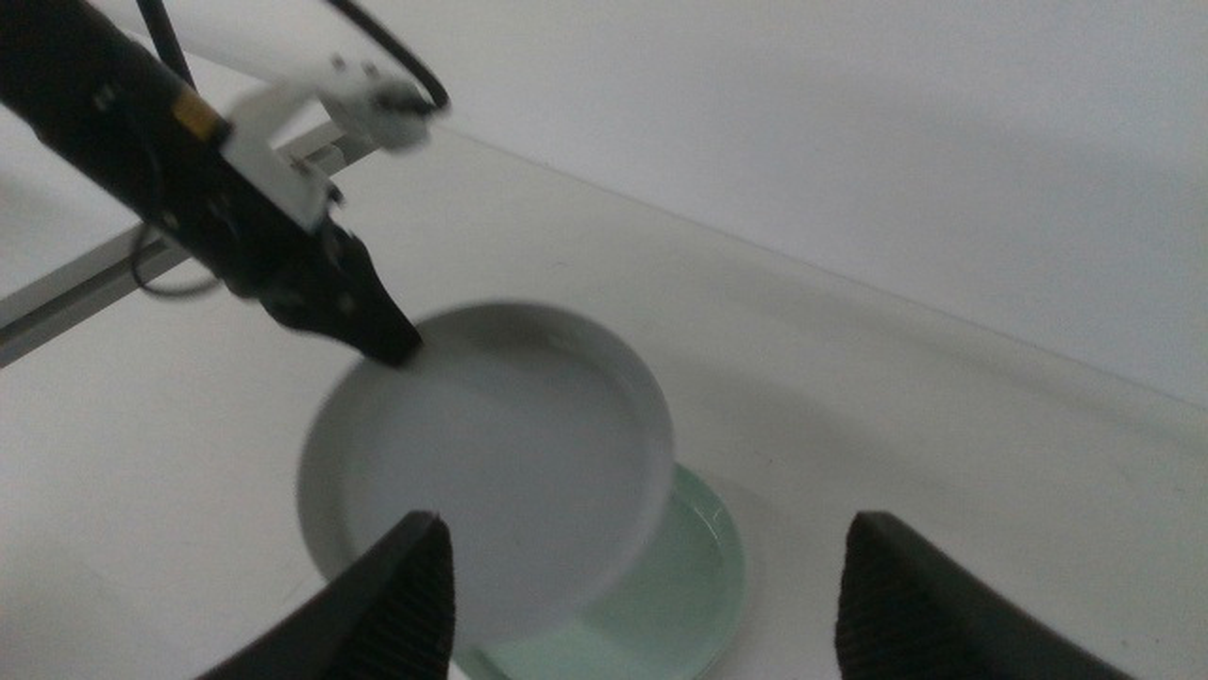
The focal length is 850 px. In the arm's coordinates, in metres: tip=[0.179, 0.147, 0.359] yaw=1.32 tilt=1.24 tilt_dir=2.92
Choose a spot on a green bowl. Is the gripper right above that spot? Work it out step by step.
Green bowl: pixel (689, 575)
Spot straight below the gripper: below the picture
Gap right in the picture ≈ 0.023 m
Gap up in the picture ≈ 0.235 m
Picture right, in the arm's axes = (cos(yaw), sin(yaw)) = (cos(1.32), sin(1.32)) = (0.248, 0.969)
Picture up, in the arm's axes = (-sin(yaw), cos(yaw)) = (-0.969, 0.248)
Move = gap right · picture right + gap up · picture up = 0.023 · (0.248, 0.969) + 0.235 · (-0.969, 0.248) = (-0.222, 0.081) m
Target = tip + move = (0.179, 0.147) + (-0.222, 0.081) = (-0.043, 0.228) m
Length of the move = √((-0.222)² + 0.081²) = 0.236 m
Lined up (within 0.02 m)? 0.236 ≥ 0.02, so no
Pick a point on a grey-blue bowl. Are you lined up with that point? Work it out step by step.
Grey-blue bowl: pixel (493, 463)
Spot straight below the gripper: below the picture
Gap right in the picture ≈ -0.078 m
Gap up in the picture ≈ 0.230 m
Picture right, in the arm's axes = (cos(yaw), sin(yaw)) = (cos(1.32), sin(1.32)) = (0.248, 0.969)
Picture up, in the arm's axes = (-sin(yaw), cos(yaw)) = (-0.969, 0.248)
Move = gap right · picture right + gap up · picture up = -0.078 · (0.248, 0.969) + 0.230 · (-0.969, 0.248) = (-0.242, -0.019) m
Target = tip + move = (0.179, 0.147) + (-0.242, -0.019) = (-0.063, 0.128) m
Length of the move = √((-0.242)² + (-0.019)²) = 0.243 m
Lined up (within 0.02 m)? 0.243 ≥ 0.02, so no
